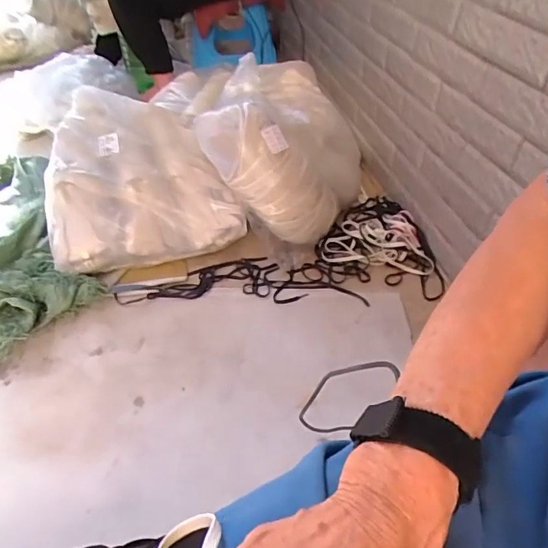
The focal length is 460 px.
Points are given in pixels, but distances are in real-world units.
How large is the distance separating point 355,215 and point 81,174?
0.628 meters

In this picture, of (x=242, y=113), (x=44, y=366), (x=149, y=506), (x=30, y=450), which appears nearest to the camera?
(x=149, y=506)

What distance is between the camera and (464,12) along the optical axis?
78.0 cm

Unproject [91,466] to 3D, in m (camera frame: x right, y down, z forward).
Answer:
(-0.276, 0.291, 0.691)

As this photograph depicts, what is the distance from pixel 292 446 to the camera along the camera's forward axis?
70.4cm

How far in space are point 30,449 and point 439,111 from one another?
95.0cm

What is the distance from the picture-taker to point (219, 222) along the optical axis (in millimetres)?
1017

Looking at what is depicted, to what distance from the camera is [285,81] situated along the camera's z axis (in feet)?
3.607

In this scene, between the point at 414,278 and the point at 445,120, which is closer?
the point at 445,120

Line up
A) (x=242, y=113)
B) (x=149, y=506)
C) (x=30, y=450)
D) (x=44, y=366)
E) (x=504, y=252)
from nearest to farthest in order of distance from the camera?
(x=504, y=252), (x=149, y=506), (x=30, y=450), (x=44, y=366), (x=242, y=113)

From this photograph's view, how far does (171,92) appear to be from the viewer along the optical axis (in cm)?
131.8

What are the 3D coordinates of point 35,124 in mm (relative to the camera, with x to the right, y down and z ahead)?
(-716, -448, 1374)

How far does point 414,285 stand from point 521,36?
0.482 meters

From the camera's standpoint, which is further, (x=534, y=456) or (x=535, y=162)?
(x=535, y=162)

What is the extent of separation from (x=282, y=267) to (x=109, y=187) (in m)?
0.408

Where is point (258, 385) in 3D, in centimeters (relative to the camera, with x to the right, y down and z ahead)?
(-2.7, 19.1, 78.1)

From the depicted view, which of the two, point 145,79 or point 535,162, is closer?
point 535,162

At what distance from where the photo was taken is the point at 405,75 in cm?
100.1

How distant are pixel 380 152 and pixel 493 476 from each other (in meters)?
1.021

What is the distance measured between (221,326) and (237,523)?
1.972 ft

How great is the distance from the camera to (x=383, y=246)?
40.23 inches

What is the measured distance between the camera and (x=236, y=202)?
1.017 meters

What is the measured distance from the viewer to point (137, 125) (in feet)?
3.389
